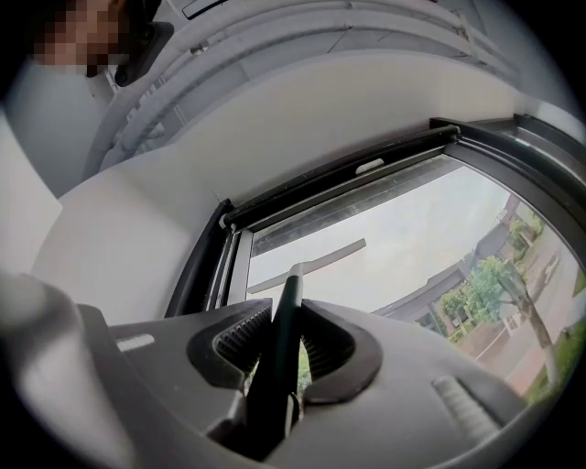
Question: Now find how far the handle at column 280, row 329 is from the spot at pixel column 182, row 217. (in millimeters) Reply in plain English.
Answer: Between the spot at pixel column 182, row 217 and the handle at column 280, row 329, the distance is 342 millimeters.

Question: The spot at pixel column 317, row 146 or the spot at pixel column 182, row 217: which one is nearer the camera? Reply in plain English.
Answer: Of the two, the spot at pixel column 317, row 146 and the spot at pixel column 182, row 217, the one nearest the camera is the spot at pixel column 182, row 217.

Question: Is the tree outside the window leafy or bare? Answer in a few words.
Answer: Leafy and green

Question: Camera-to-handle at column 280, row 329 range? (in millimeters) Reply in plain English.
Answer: In this image, the depth of the handle at column 280, row 329 is roughly 83 millimeters.

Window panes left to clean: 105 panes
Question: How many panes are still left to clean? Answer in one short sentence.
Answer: There are 105 panes left to clean.

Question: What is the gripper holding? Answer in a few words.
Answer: A dark stick-like handle

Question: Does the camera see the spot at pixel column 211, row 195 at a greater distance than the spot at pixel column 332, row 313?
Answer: Yep.

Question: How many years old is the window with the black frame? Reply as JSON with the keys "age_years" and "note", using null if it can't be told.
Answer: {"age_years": null, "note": "The window's age can't be told from the photo."}

